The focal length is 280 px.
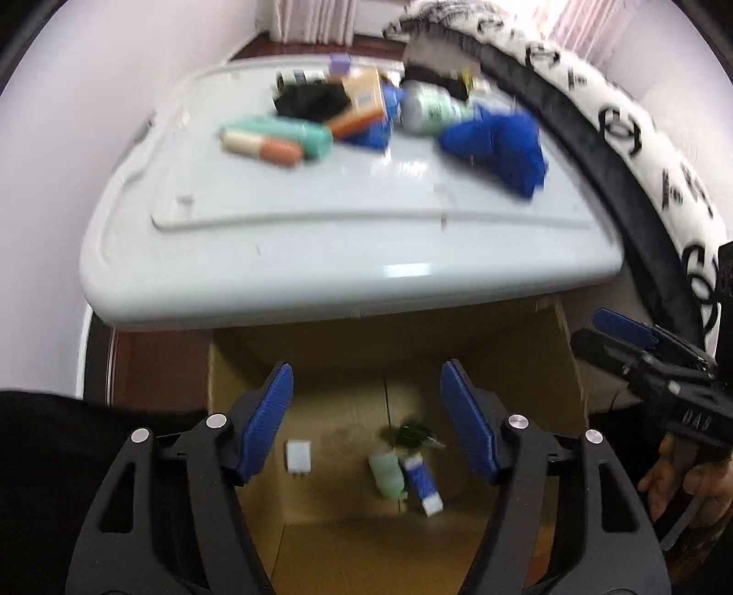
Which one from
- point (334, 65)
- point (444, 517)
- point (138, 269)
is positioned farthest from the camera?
point (444, 517)

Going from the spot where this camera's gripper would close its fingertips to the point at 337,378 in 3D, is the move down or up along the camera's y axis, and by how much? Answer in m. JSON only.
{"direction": "down", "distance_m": 0.110}

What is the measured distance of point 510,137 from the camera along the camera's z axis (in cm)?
22.1

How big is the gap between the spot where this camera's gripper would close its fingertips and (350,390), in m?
0.38

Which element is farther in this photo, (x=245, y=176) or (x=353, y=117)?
(x=353, y=117)

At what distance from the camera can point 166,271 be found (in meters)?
0.16

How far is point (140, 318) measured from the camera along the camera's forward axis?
14.6cm

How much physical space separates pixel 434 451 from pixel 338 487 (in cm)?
18.6

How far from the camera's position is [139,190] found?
18.5cm

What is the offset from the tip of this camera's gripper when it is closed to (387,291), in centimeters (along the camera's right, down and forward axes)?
(1.3, -3.9, 5.8)

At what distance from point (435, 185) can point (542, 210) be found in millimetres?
144

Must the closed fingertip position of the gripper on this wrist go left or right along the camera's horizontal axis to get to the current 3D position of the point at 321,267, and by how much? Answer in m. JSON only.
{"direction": "left", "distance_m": 0.031}

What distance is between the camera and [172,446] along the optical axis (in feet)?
0.19

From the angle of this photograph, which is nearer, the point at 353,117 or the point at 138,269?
the point at 138,269

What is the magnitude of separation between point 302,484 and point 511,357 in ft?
1.29

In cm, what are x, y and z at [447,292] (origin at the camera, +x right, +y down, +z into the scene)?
(5.8, -0.3, 20.2)

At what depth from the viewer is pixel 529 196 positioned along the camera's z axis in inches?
11.13

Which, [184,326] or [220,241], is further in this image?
[220,241]

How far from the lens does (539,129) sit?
0.40 meters

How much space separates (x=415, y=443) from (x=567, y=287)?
1.218 feet

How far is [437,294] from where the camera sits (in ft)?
0.65

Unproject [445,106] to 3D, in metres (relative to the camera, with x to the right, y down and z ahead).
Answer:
(0.087, -0.214, 0.256)

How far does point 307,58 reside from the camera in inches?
13.74

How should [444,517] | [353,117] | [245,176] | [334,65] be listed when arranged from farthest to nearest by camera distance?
[444,517] > [334,65] > [353,117] > [245,176]

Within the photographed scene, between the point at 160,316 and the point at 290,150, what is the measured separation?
0.547 ft

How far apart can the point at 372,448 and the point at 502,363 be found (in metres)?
0.26

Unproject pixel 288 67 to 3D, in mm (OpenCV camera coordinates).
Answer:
(-131, -378, 335)
